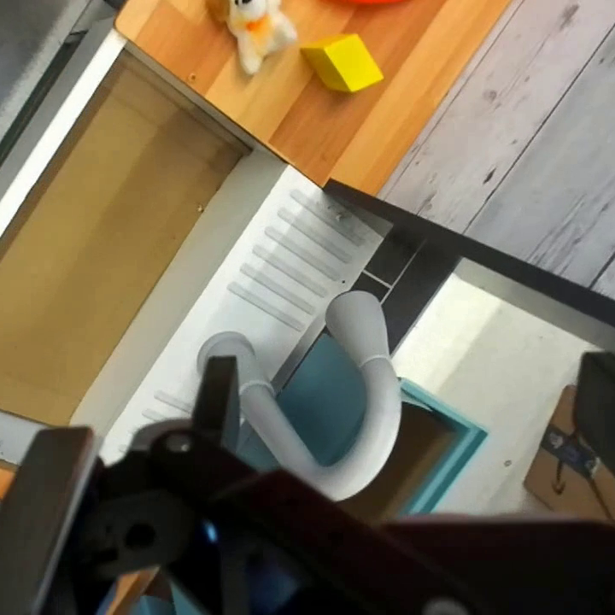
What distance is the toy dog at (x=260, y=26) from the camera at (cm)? 43 centimeters from the camera.
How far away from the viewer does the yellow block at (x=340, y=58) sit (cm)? It's about 45 centimeters away.
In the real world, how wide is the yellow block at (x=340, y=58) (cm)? I'd say 4 centimeters.
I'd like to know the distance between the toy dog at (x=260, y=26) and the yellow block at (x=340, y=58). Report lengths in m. Somewhere around 0.06 meters.
